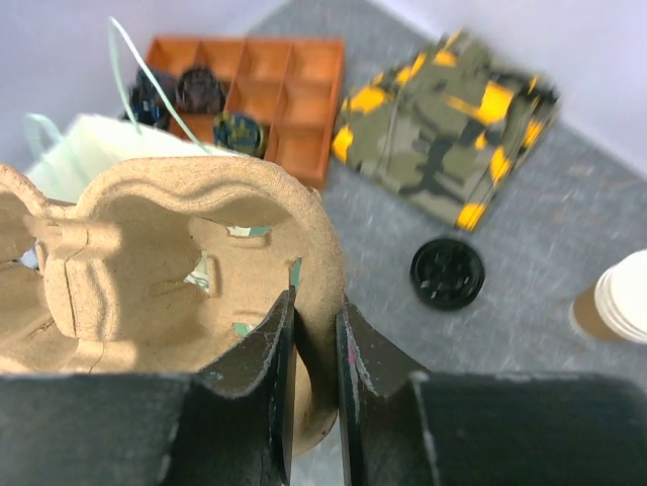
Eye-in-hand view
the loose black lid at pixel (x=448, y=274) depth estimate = 51.1 cm.
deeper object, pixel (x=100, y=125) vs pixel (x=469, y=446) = Pixel (x=100, y=125).
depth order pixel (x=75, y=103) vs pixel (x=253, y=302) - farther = Pixel (x=75, y=103).
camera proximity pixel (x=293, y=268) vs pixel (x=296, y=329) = Pixel (x=296, y=329).
